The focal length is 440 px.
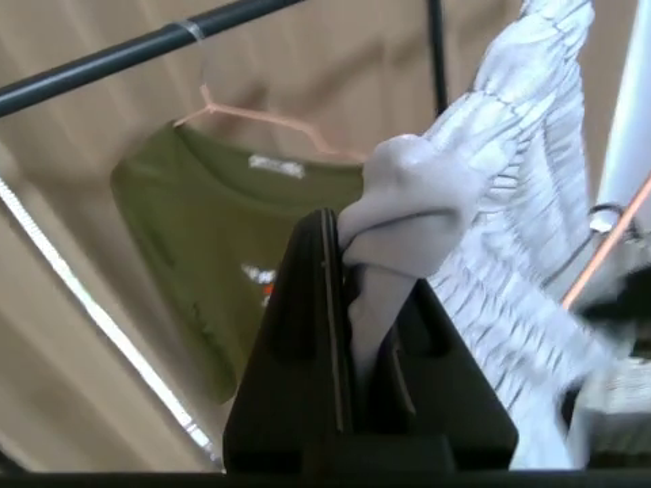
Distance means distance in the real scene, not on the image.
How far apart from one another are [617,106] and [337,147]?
0.833 m

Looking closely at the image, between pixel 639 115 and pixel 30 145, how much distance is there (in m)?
1.304

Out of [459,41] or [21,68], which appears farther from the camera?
[459,41]

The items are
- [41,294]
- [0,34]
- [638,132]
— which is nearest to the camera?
[0,34]

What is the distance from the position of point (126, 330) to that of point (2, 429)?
0.824 feet

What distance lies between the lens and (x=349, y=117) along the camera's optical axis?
2.360 feet

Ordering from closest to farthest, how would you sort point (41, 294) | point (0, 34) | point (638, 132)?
point (0, 34) → point (41, 294) → point (638, 132)

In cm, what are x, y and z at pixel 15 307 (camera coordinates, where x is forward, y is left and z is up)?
(60.2, 43.7, -8.9)

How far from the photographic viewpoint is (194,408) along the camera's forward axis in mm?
895

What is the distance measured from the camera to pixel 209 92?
0.590 meters

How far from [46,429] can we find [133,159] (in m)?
0.517

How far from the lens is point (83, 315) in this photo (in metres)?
0.668

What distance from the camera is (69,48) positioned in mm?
495

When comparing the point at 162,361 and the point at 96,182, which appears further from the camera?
the point at 162,361

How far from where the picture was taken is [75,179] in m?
0.561

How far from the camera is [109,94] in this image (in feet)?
1.736

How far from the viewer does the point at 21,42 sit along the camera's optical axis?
1.536 feet

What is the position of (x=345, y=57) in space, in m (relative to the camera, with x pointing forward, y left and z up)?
(0.665, -0.029, 0.280)

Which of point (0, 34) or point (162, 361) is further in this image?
point (162, 361)

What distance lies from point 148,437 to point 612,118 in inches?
52.41

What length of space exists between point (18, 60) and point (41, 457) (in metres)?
0.672

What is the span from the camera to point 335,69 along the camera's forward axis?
66.8 cm

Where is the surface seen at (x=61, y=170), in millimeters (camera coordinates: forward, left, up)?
(544, 334, 94)
